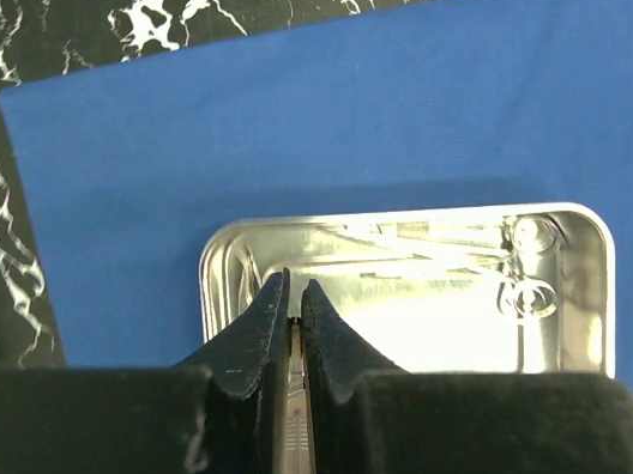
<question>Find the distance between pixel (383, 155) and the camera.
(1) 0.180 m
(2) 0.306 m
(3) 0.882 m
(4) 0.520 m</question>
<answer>2</answer>
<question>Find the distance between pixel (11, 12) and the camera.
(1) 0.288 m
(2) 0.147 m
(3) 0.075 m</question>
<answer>1</answer>
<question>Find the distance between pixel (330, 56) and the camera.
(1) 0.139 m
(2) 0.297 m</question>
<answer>2</answer>
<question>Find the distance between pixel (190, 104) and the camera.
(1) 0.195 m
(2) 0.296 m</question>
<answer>2</answer>
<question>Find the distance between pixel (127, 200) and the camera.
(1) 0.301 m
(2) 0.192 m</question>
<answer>1</answer>
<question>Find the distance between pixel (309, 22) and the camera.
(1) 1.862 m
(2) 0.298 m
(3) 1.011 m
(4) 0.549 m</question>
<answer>2</answer>
